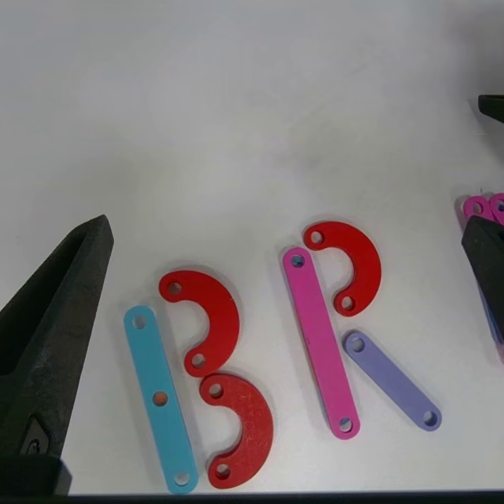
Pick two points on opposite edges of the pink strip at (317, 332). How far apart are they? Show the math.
Real span ≈ 13.1 cm
Edges: (293, 248), (348, 438)
Span in the image = sqrt((348 - 293)^2 + (438 - 248)^2) = 198 px
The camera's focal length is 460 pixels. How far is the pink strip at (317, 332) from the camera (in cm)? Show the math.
Depth = focal length * real span / span in the image = 460 * 13.1 / 198 = 30.4 cm
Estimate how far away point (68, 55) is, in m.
0.328
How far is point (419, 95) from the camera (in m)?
0.353
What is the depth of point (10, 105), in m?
0.317
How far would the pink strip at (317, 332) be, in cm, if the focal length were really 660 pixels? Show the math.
Depth = focal length * real span / span in the image = 660 * 13.1 / 198 = 43.7 cm
